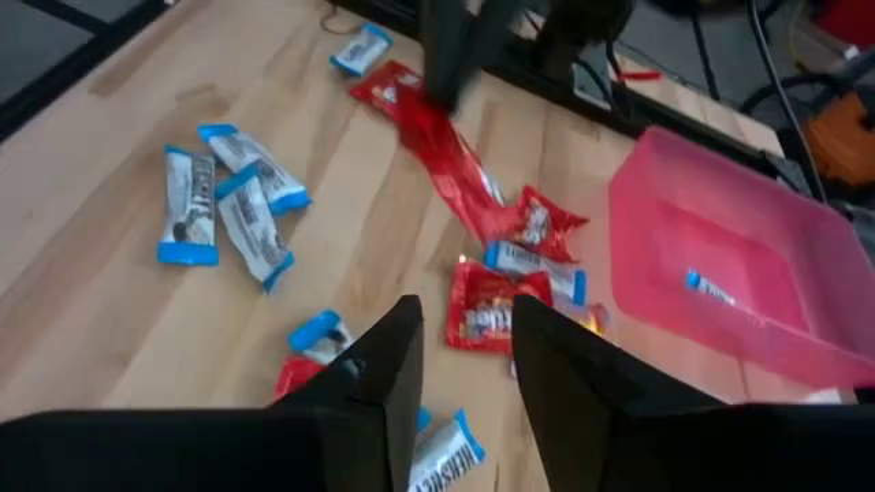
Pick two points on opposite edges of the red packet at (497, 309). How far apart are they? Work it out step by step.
Physical size ≈ 6.0 cm
Edge pixels: (490, 353), (504, 275)
Size in pixels = √((504 − 490)² + (353 − 275)²) = 79 px
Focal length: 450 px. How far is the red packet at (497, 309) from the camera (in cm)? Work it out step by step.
Distance = focal length × physical size / size in pixels = 450 × 6.0 / 79 = 34.2 cm
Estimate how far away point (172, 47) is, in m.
0.37
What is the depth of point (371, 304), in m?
0.30
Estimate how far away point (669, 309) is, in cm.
35.9
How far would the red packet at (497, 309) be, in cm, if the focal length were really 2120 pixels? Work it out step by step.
Distance = focal length × physical size / size in pixels = 2120 × 6.0 / 79 = 161.0 cm
